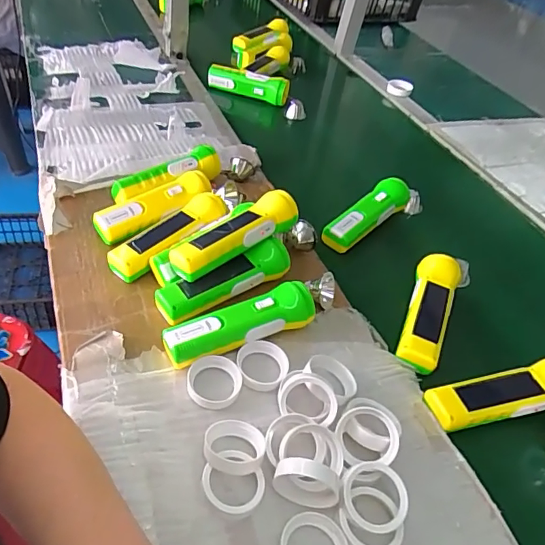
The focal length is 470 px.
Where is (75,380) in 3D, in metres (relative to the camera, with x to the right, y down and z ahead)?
(-0.191, 0.103, 0.433)

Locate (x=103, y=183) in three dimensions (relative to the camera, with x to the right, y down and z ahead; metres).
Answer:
(-0.231, -0.120, 0.617)

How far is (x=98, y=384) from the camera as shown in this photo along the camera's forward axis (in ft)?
1.424

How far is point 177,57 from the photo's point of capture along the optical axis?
89.4 centimetres

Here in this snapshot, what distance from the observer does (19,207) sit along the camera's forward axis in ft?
4.738

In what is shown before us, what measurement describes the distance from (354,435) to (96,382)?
0.805ft

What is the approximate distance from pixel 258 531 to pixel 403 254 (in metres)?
0.451

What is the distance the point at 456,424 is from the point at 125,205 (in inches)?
17.15

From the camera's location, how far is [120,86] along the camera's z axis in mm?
796

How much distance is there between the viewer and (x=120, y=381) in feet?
1.454

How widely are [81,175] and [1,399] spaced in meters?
0.402

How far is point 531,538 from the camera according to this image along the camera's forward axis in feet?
1.547

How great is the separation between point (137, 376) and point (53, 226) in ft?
0.777

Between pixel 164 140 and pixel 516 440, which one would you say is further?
pixel 164 140

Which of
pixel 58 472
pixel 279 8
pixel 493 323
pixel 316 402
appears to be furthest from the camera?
pixel 279 8

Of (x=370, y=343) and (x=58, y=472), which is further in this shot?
(x=370, y=343)

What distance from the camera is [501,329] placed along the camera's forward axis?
0.700 m

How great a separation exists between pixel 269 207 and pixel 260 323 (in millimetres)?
148

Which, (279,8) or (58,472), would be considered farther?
(279,8)

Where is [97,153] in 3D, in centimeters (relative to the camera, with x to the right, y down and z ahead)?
(-26.0, -17.5, 67.4)

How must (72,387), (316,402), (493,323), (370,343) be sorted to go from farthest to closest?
(493,323), (370,343), (316,402), (72,387)

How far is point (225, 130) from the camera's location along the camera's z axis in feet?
2.621

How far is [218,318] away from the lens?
1.592ft
